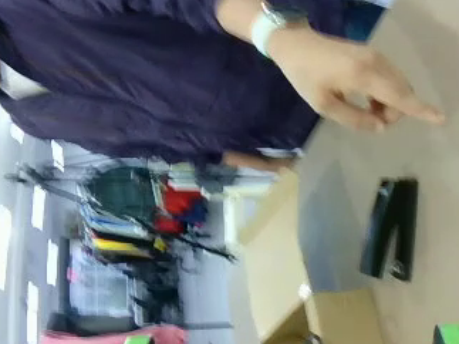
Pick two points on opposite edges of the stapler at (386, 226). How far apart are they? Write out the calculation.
Actual size ~ 5.4 cm
Edge pixels: (368, 225), (414, 230)
Size in pixels = sqrt((414 - 368)**2 + (230 - 225)**2) = 46 px
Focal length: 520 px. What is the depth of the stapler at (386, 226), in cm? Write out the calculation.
Distance from the camera = focal length * actual size / size in pixels = 520 * 5.4 / 46 = 61.0 cm
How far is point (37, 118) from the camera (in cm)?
78.7
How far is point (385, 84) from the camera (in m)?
0.454
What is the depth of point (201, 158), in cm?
93.4
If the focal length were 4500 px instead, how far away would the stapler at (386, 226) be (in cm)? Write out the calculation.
Distance from the camera = focal length * actual size / size in pixels = 4500 * 5.4 / 46 = 528.3 cm
